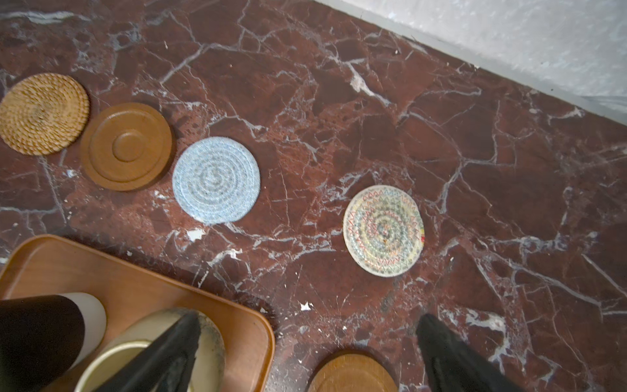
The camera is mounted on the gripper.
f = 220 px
**Question:** What side-to-side motion aligns the claw with the blue-grey coaster seen at <216, 181>?
a. right by 10.8 cm
b. left by 10.8 cm
**Answer:** b.

**Question:** How far do I need to slide sideways to line up with the glossy brown round wooden coaster seen at <127, 143>?
a. right by 22.2 cm
b. left by 22.2 cm
**Answer:** b.

**Question:** How far are the gripper fingertips from the tray seen at <51, 266>?
a. 33.3 cm
b. 7.7 cm
c. 16.0 cm
d. 3.7 cm
**Answer:** a.

**Question:** Robot, how far forward along the gripper's axis is the glossy brown round wooden coaster seen at <127, 143> from your fingertips?
a. 22.0 cm
b. 44.3 cm
**Answer:** a.

